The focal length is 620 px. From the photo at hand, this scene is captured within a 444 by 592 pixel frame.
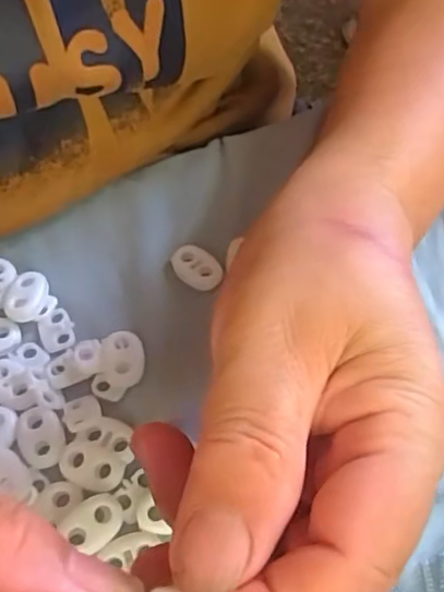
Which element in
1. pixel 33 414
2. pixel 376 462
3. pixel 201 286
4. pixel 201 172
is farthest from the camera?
pixel 201 172

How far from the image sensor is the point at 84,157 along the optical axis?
258 mm

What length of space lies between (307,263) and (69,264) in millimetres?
139

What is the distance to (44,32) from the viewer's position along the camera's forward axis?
0.20m

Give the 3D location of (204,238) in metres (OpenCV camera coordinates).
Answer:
(-0.007, -0.023, 0.258)

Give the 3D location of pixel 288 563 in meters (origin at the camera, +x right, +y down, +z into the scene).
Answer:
(0.013, 0.051, 0.113)

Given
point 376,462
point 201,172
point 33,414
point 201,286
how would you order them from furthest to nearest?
1. point 201,172
2. point 201,286
3. point 33,414
4. point 376,462

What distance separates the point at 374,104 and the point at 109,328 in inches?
4.81

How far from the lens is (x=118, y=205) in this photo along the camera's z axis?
0.902 ft

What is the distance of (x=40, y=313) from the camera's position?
238 mm

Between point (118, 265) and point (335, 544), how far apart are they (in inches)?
6.66

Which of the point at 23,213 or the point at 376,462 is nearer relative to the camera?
the point at 376,462

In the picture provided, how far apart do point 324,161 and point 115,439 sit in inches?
4.47

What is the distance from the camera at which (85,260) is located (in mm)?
260

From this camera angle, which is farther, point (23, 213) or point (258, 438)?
point (23, 213)

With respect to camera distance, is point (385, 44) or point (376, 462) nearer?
point (376, 462)

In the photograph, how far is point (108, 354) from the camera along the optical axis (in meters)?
0.22

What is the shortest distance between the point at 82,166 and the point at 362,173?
125 mm

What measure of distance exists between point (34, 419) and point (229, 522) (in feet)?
0.39

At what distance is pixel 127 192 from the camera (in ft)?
0.91

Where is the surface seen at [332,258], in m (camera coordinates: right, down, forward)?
(0.026, -0.008, 0.147)

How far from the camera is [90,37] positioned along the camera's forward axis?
214mm

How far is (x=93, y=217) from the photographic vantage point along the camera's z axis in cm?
27.2
